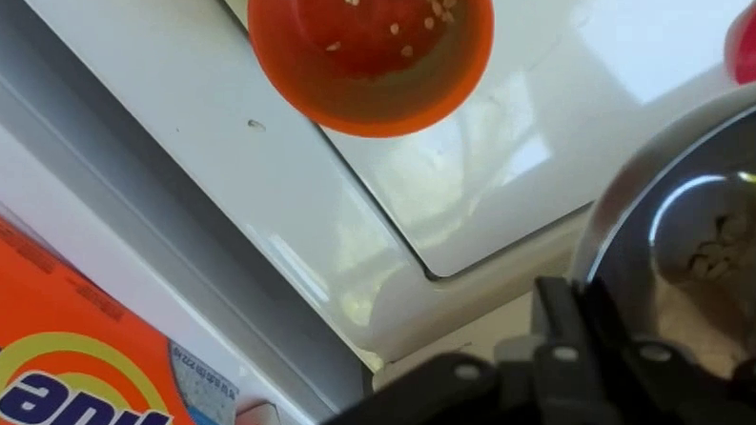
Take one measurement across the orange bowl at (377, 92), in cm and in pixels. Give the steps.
Real size ~ 11.9 cm
Edge pixels: (248, 20), (493, 20)
Apparent size = 493 - 248 = 245 px
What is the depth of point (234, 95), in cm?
41.6
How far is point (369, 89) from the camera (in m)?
0.401
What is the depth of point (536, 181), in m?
0.482
